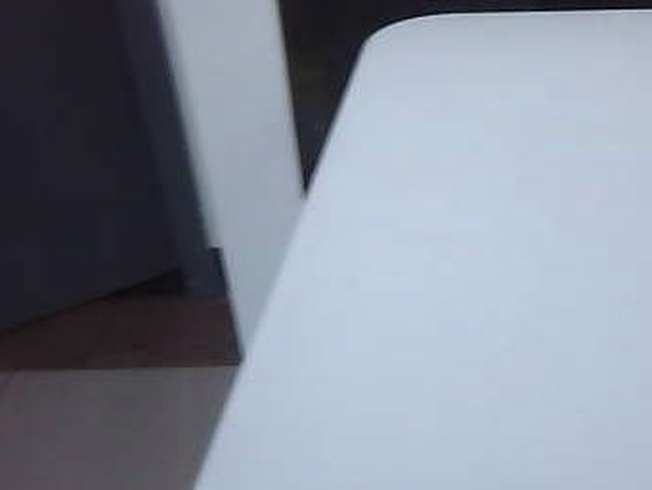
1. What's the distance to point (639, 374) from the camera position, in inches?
9.8 inches
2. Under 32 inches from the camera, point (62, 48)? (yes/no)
no
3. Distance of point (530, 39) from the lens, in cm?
46.6 centimetres
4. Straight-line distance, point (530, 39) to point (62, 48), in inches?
41.8 inches
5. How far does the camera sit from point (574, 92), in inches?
16.0 inches
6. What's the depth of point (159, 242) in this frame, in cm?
164.5 centimetres
